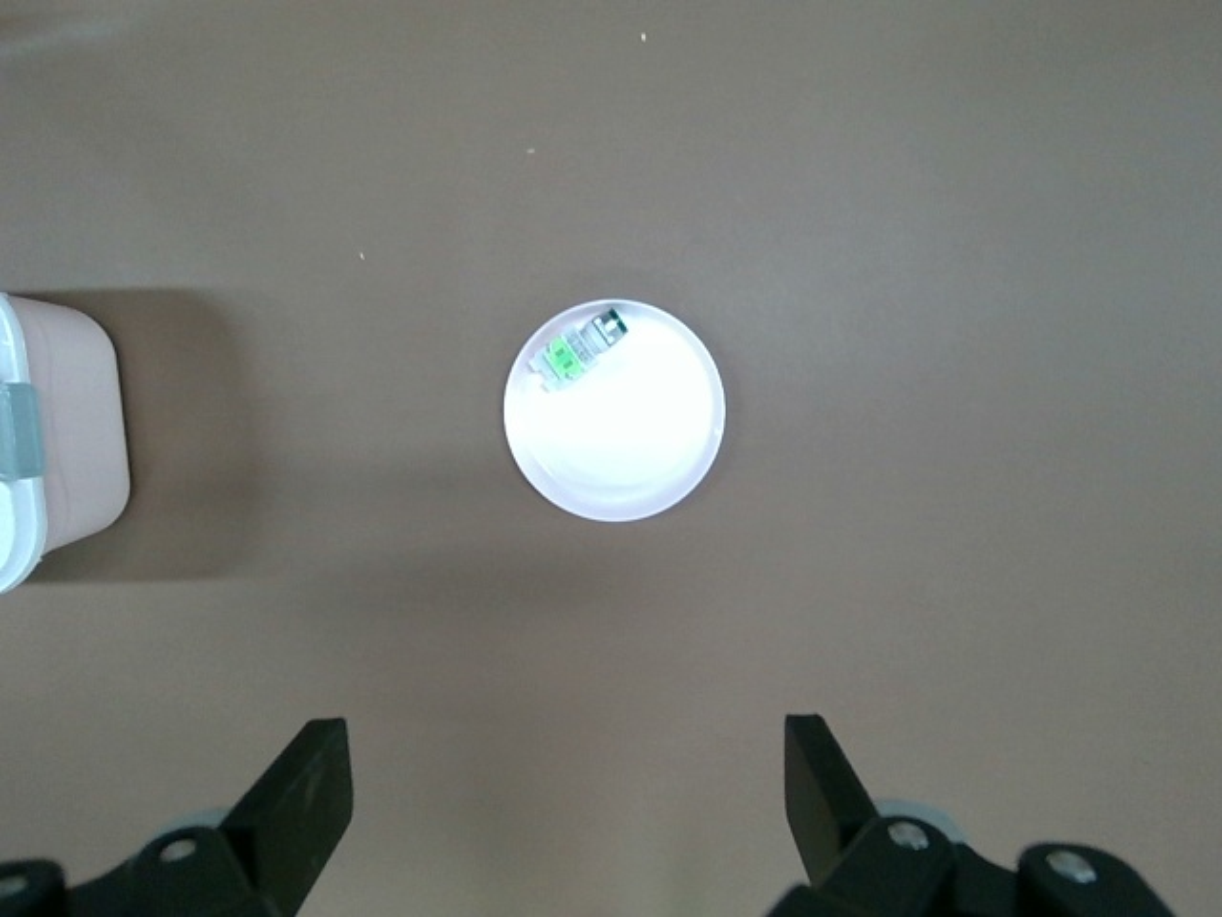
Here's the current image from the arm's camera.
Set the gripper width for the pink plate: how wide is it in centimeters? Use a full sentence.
The real-world width of the pink plate is close to 18.4 cm.
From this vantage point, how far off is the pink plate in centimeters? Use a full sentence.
Measured from the camera, the pink plate is 62.4 cm away.
